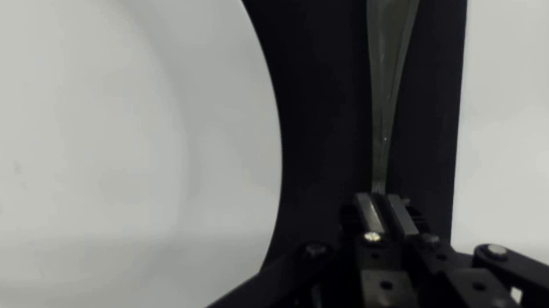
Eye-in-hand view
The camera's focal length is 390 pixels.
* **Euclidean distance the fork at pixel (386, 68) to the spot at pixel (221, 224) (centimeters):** 9
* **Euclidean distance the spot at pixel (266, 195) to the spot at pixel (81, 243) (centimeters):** 10
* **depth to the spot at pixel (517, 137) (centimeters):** 15
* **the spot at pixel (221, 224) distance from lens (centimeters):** 17
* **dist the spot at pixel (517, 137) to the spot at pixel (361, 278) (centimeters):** 10
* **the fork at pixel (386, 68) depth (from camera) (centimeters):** 15
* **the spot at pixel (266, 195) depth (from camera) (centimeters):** 16
